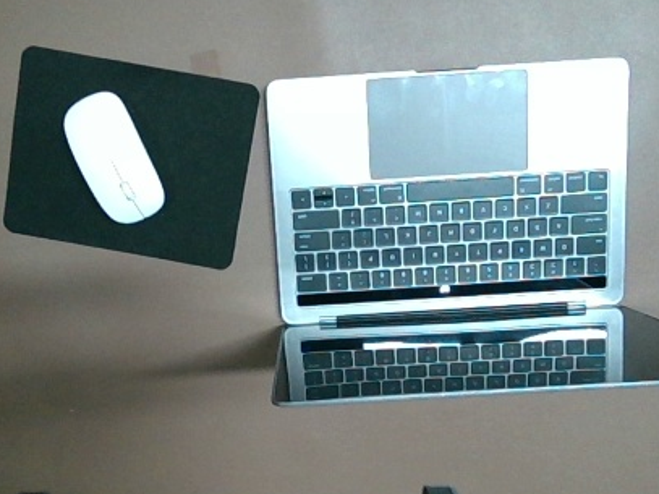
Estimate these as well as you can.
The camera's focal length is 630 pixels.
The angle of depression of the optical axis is 82°.
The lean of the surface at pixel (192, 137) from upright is 90°.
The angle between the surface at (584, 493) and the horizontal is 0°.
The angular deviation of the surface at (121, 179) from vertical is 85°.
